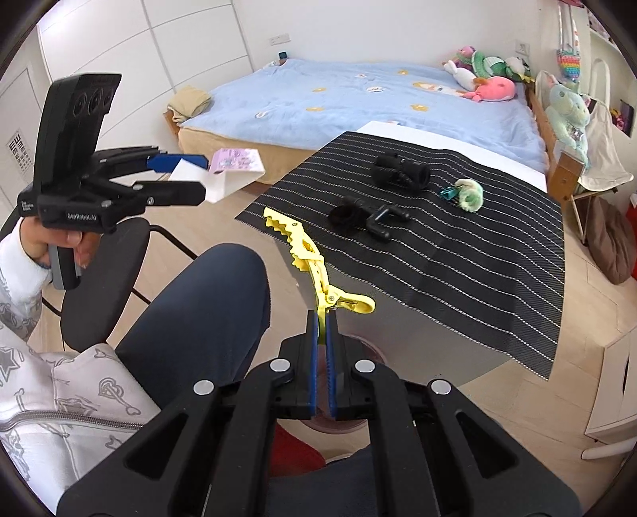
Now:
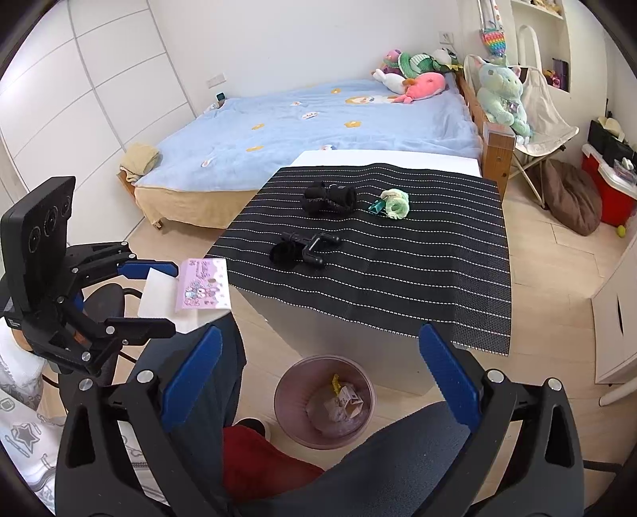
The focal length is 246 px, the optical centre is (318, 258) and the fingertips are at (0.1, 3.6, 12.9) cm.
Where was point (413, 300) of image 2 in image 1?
[475, 300]
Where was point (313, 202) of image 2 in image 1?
[384, 171]
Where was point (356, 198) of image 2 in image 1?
[429, 179]
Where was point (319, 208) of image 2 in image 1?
[387, 180]
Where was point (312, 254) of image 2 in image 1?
[378, 225]
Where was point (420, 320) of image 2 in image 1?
[479, 323]
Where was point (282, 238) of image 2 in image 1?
[344, 201]
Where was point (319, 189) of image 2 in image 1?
[393, 159]
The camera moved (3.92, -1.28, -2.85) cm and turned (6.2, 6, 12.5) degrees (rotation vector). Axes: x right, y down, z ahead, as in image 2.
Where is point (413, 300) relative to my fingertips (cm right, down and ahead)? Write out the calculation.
In image 1: (475, 300)
Lens distortion: too large to triangulate
Depth by eye ≈ 23.7 cm
Right of the camera ≈ 9.8 cm
Down from the camera ≈ 4.3 cm
From the fingertips = (right, down, depth) − fingertips = (9.8, 4.3, 23.7) − (0.1, 3.6, 12.9) = (9.7, 0.7, 10.8) cm
Would closing now pinch that exact spot? no
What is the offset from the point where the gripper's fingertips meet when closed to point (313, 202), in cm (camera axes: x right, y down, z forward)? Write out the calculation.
In image 1: (384, 171)
Lens distortion: too large to triangulate
Depth by eye ≈ 35.0 cm
Right of the camera ≈ -0.8 cm
Down from the camera ≈ -8.1 cm
From the fingertips = (right, down, depth) − fingertips = (-0.8, -8.1, 35.0) − (0.1, 3.6, 12.9) = (-0.9, -11.7, 22.1) cm
Would closing now pinch that exact spot? no
